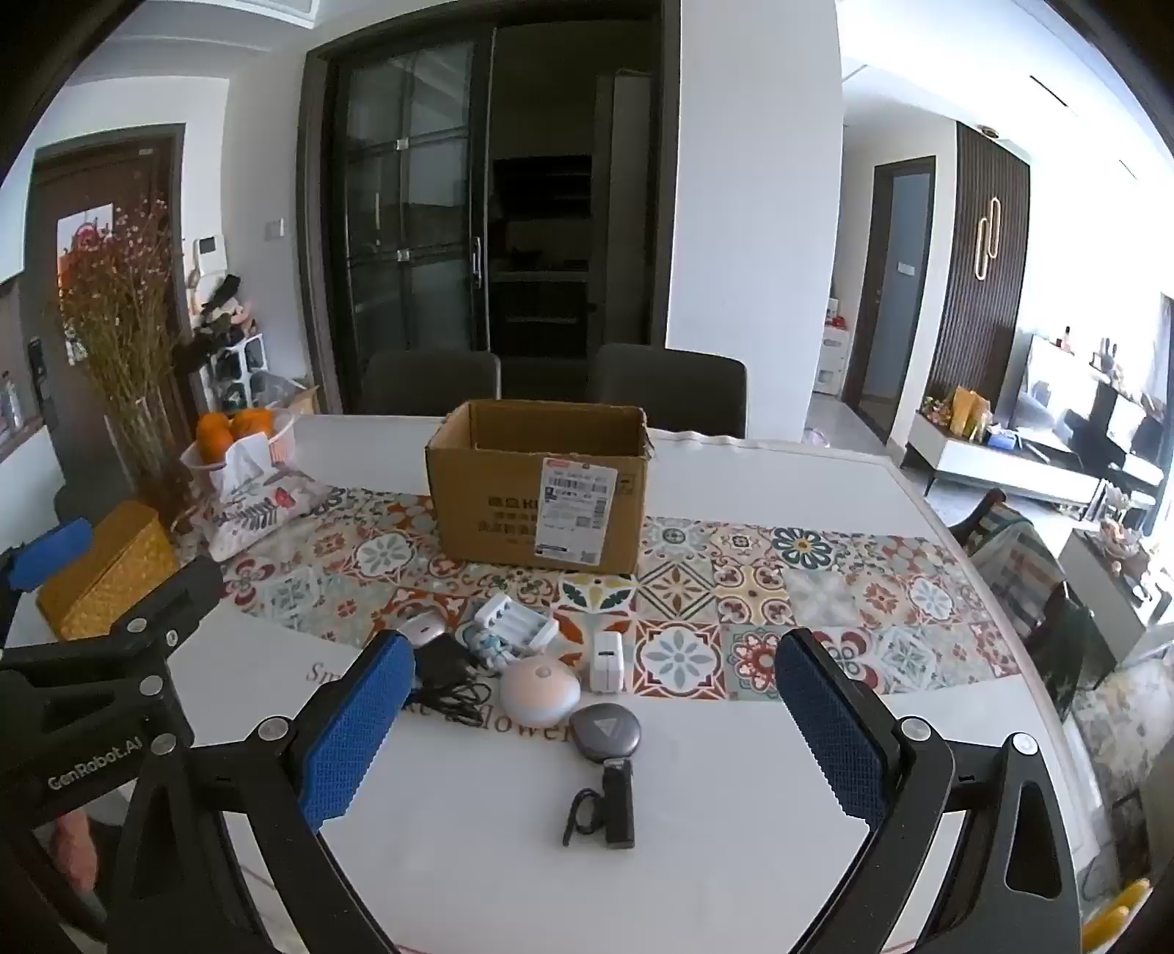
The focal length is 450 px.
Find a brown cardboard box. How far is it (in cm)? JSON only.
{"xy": [486, 455], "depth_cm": 44.5}
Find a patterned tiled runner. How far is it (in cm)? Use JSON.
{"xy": [711, 597], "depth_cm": 49.8}
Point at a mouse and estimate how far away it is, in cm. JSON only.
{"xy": [540, 687], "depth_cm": 35.7}
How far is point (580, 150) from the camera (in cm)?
162.6
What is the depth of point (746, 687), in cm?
39.4
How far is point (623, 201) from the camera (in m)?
1.48
